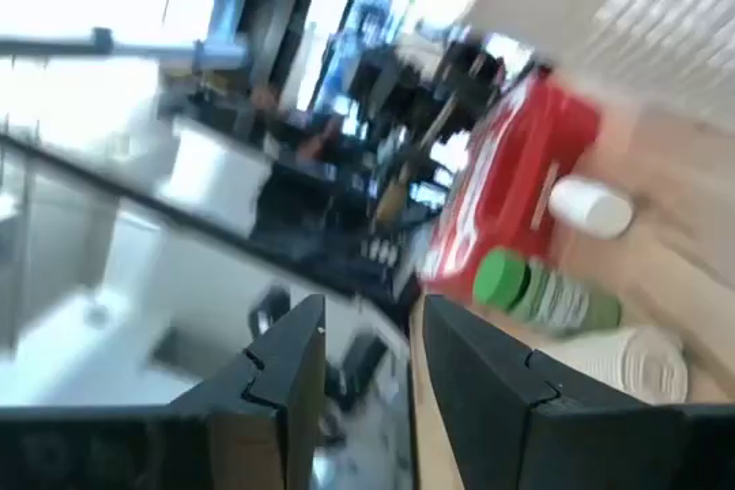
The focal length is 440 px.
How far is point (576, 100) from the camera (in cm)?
44.9
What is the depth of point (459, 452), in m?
0.083
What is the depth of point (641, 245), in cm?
31.4
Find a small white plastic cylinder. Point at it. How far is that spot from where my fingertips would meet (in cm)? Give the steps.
Where the fingertips would meet: at (386, 321), depth ~ 10.9 cm
Small white plastic cylinder: at (587, 204), depth ~ 34.9 cm
Forward = object depth - fingertip depth = 34.9 - 10.9 = 24.0 cm
Right of the fingertips ~ 18.3 cm
Down from the fingertips ~ -5.2 cm
Total distance = sqrt(forward**2 + right**2 + down**2) = sqrt(24.0**2 + 18.3**2 + (-5.2)**2) = 30.6 cm
